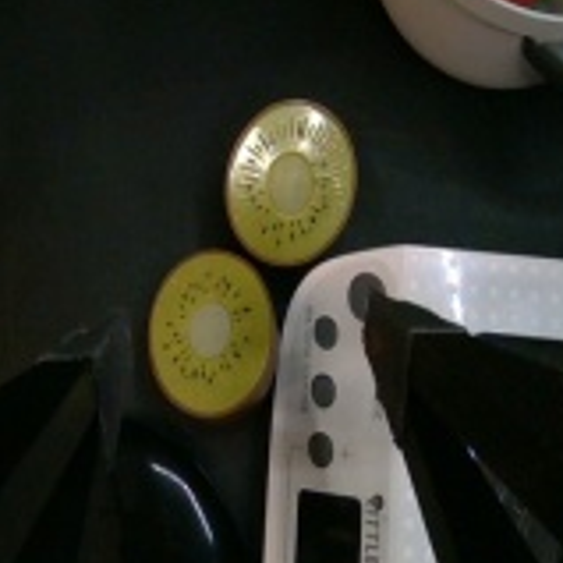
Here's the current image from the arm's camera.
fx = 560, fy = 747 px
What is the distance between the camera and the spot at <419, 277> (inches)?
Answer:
8.0 in from the camera.
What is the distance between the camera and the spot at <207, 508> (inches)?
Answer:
7.5 in from the camera.
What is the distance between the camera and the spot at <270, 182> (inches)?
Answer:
7.7 in from the camera.
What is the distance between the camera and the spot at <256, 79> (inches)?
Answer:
8.8 in from the camera.
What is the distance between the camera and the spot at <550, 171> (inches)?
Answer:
8.9 in from the camera.
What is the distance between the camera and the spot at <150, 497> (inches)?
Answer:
7.4 in from the camera.
